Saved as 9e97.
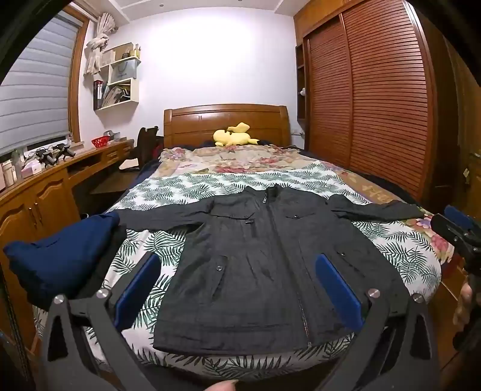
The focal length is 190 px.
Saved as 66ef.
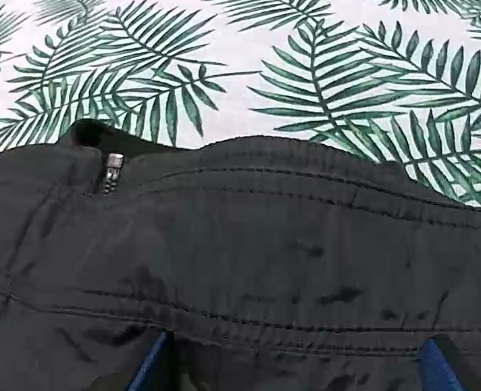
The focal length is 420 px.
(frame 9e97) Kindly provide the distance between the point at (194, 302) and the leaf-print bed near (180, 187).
Approximately 0.719 meters
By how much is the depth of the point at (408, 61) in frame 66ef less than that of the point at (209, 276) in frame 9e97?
0.133 meters
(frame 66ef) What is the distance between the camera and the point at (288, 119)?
Approximately 0.212 meters
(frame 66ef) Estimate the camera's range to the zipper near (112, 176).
Approximately 0.177 meters
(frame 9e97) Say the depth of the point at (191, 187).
Approximately 0.894 meters
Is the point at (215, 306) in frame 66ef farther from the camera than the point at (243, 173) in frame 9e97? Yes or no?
No
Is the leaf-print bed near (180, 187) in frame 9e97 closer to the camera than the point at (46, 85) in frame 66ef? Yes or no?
No
